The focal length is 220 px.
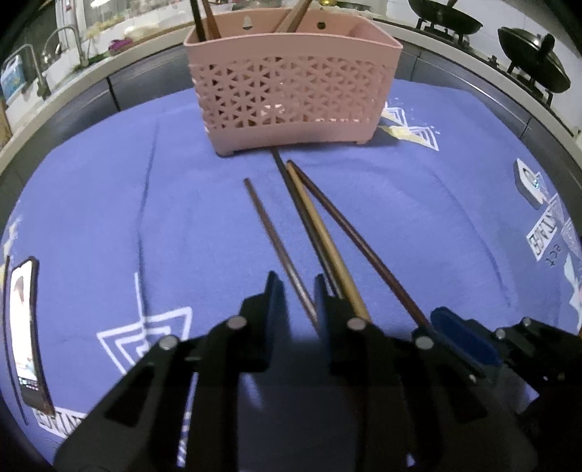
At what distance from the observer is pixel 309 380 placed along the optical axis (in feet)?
0.334

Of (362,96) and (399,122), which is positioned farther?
(399,122)

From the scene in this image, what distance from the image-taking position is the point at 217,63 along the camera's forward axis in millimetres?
112

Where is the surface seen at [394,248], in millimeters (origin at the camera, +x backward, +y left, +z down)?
(-144, -68, 13)

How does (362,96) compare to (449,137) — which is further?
(449,137)

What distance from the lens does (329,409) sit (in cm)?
9.3

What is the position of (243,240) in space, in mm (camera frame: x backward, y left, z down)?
(-143, 33, 7)

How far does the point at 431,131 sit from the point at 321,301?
0.269m

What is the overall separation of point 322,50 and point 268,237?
136 millimetres

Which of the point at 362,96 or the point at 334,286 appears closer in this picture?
the point at 334,286

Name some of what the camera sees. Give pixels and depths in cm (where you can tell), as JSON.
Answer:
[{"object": "blue cloth", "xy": [181, 203], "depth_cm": 15.6}, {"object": "thin reddish-brown chopstick", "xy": [276, 247], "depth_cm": 14.1}, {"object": "black chopstick", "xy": [302, 217], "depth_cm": 15.1}, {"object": "pink plastic basket", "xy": [291, 90], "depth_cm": 14.3}, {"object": "phone", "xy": [26, 337]}]

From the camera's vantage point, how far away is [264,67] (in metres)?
0.125

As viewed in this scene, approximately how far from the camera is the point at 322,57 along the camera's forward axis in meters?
0.122

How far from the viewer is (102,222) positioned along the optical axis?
0.144m

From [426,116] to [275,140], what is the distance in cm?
24.6

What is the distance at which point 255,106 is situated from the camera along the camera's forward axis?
15.0 centimetres

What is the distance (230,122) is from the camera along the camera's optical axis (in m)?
0.156

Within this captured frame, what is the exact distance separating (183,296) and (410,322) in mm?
141
